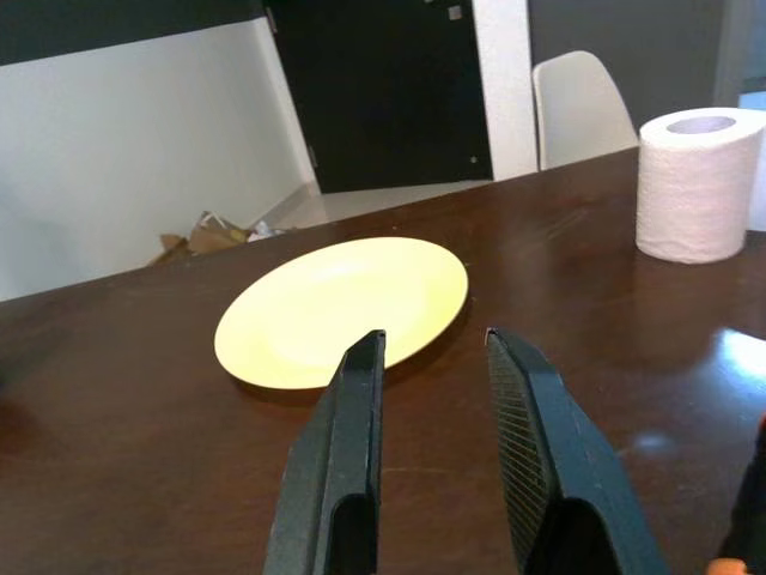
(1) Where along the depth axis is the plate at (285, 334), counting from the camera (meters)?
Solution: 0.41 m
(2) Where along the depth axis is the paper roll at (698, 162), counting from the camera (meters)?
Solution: 0.33 m
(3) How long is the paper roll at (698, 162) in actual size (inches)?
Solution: 4 in
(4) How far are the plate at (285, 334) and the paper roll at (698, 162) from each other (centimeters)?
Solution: 33 cm
